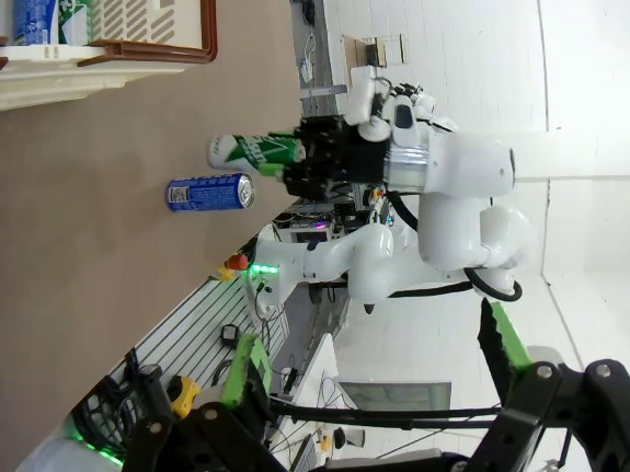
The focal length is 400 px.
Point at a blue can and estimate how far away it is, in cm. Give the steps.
Position in the image: (227, 192)
Endpoints: (209, 176), (211, 209)
Apparent size = √((211 - 209)² + (209 - 176)²) = 33 px
Actual size ≈ 4.8 cm
Depth = focal length × actual size / apparent size = 400 × 4.8 / 33 = 58.2 cm
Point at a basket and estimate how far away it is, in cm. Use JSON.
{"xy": [155, 3], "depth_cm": 33.1}
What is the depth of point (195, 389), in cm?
73.1
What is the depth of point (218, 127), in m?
0.717
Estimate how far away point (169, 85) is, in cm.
56.2
